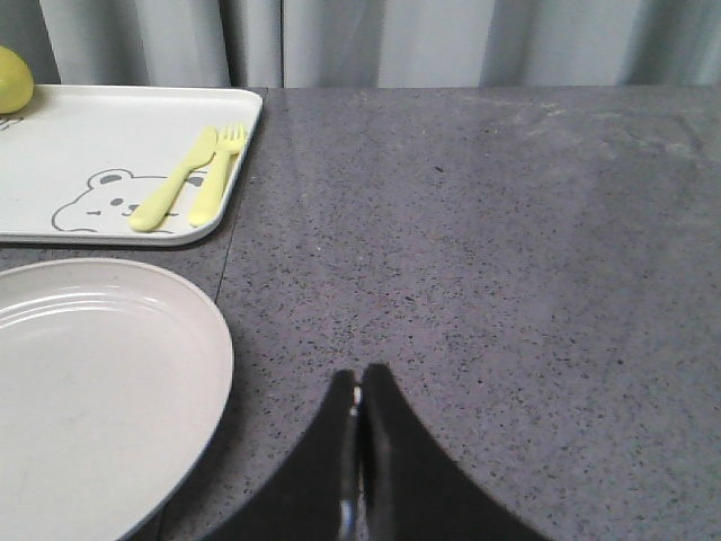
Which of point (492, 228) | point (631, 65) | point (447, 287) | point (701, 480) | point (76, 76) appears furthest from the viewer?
point (631, 65)

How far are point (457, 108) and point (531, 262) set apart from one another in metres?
0.278

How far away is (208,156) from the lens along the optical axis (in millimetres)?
499

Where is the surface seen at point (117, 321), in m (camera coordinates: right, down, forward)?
(-0.144, 0.039, 0.335)

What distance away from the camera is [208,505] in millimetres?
252

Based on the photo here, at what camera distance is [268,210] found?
44.5 centimetres

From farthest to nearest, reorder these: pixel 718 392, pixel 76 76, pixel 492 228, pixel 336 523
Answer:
pixel 76 76 → pixel 492 228 → pixel 718 392 → pixel 336 523

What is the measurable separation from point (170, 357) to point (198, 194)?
0.552ft

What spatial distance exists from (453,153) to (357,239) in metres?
0.171

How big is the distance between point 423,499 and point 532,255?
35.8 centimetres

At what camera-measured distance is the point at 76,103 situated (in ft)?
1.949

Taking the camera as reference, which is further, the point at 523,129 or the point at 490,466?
the point at 523,129

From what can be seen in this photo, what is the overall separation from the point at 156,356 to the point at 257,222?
14.7cm

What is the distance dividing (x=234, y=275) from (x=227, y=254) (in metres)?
0.026

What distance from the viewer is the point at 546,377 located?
313mm

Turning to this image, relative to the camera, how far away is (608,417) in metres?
0.292

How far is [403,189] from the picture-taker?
0.476 metres

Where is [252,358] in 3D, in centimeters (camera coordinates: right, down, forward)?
(-6.0, 5.9, 32.2)

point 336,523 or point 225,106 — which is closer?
point 336,523

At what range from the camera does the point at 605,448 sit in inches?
10.94

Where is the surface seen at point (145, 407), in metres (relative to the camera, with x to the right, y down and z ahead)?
(-0.110, 0.078, 0.290)

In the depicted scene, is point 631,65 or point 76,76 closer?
point 76,76

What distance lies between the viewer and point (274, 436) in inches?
11.05
